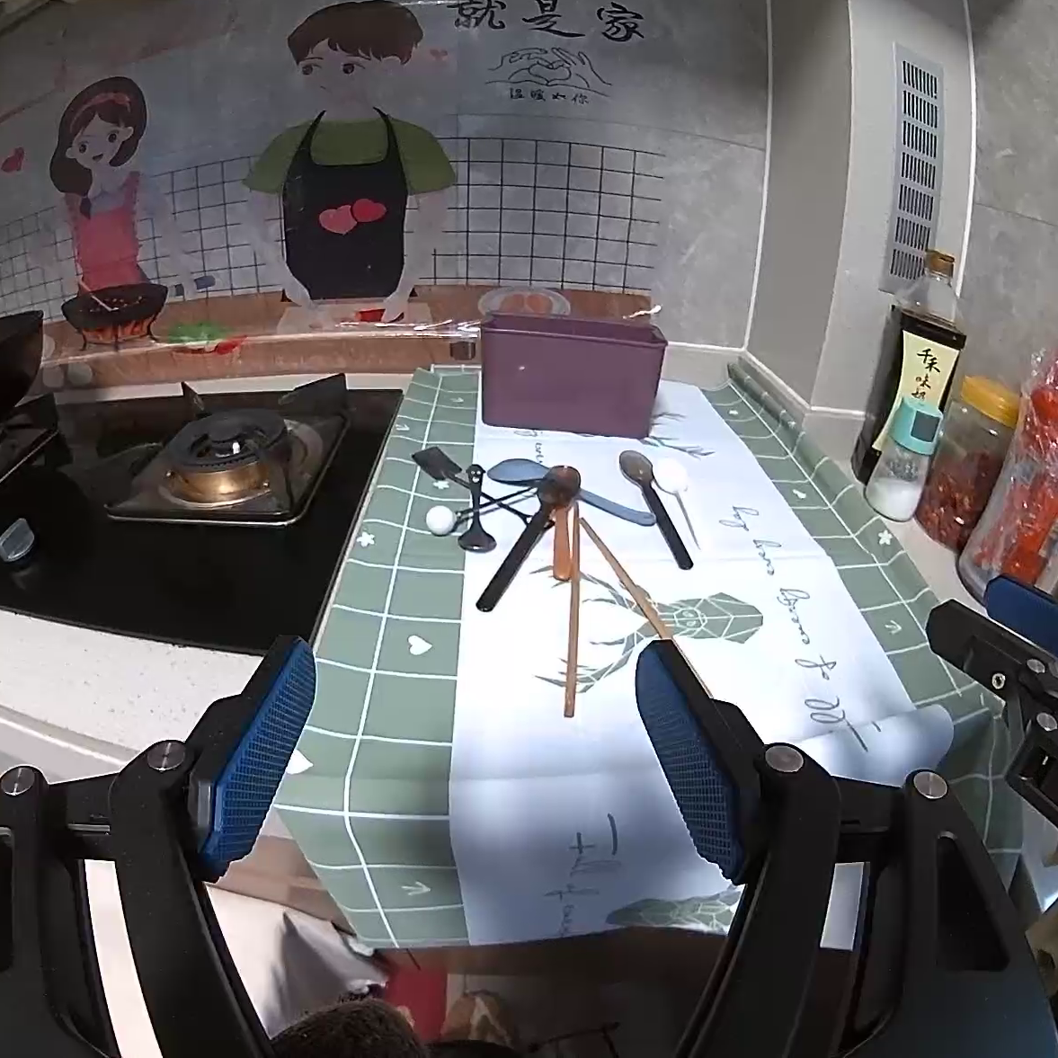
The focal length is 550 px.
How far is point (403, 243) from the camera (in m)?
0.64
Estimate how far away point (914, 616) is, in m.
0.32
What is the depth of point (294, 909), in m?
0.43
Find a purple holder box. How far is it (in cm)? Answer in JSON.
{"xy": [568, 374], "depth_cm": 53.6}
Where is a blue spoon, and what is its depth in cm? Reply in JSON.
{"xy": [518, 471], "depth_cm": 47.9}
